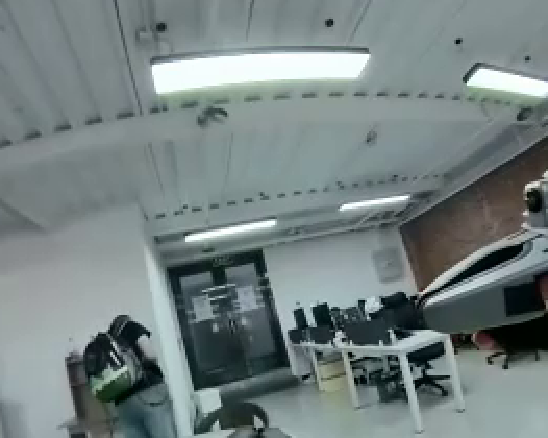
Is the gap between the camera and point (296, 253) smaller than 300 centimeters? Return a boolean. False
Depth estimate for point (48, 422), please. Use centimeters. 220.4 centimeters.
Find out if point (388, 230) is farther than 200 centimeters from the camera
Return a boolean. True
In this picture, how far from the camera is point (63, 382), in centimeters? 239.5 centimeters.
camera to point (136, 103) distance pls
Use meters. 2.138 meters.
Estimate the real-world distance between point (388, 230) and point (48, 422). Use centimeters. 595.5 centimeters.
